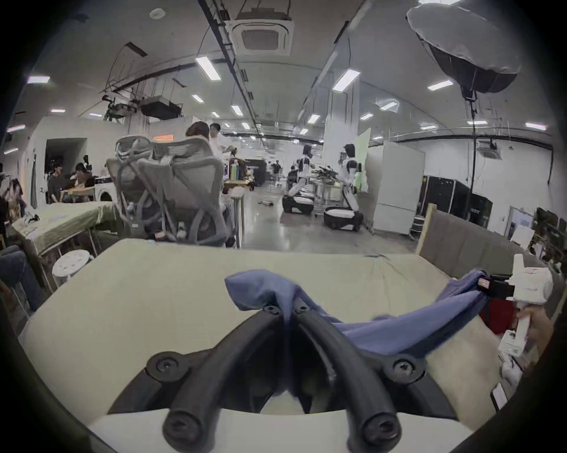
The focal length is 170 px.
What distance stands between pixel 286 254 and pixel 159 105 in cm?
678.0

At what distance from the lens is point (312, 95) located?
5063mm

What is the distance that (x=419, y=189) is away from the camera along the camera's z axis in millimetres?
2543

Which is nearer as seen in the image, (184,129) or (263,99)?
(184,129)

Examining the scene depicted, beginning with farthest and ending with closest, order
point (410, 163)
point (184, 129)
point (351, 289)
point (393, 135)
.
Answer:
point (393, 135), point (184, 129), point (410, 163), point (351, 289)

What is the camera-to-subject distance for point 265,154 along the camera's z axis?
275.93 inches

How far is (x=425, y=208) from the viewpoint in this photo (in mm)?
3278

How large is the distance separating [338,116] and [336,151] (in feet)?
4.293

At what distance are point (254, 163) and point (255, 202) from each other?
3276mm

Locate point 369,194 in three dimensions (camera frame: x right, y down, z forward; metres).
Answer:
(1.715, -0.650, 3.065)

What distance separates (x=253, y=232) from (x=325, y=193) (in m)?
2.125

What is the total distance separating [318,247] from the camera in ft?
7.143

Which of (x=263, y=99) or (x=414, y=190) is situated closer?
(x=414, y=190)

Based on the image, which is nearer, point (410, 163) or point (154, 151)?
point (154, 151)

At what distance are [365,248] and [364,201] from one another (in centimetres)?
143.7

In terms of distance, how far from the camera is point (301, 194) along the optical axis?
12.568 feet

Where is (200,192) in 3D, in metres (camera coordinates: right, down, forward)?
(-0.434, -0.180, 0.794)

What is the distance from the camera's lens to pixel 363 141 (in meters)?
3.126

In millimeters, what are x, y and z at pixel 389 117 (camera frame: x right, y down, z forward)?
(4770, -4992, 5577)

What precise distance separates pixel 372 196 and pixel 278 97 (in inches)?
245.69

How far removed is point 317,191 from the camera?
151.78 inches

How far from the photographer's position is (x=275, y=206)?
13.792 ft

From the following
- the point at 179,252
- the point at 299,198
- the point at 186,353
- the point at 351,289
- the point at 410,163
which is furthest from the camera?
the point at 299,198
